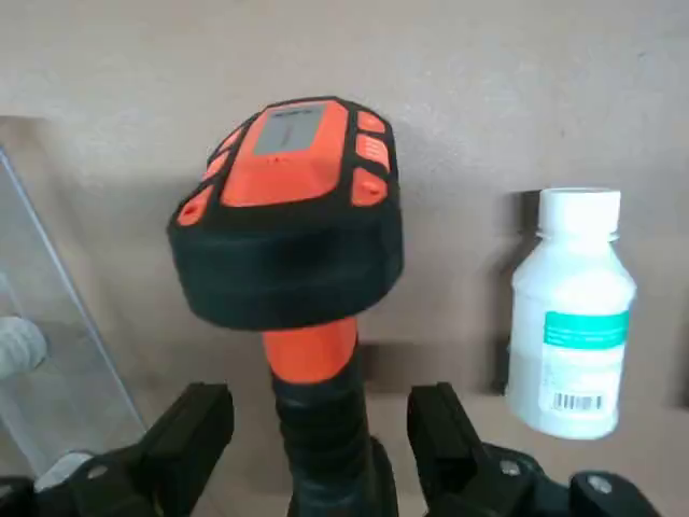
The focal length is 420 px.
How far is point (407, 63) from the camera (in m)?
0.176
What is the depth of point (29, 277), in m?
0.209
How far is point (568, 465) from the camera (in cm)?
22.2
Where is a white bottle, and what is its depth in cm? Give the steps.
Location: (575, 291)
Edges: (566, 437), (578, 189)
Size in pixels = √((578 - 566)² + (437 - 189)²) = 248 px
Actual size ≈ 9.9 cm
Depth = focal length × actual size / size in pixels = 420 × 9.9 / 248 = 16.8 cm
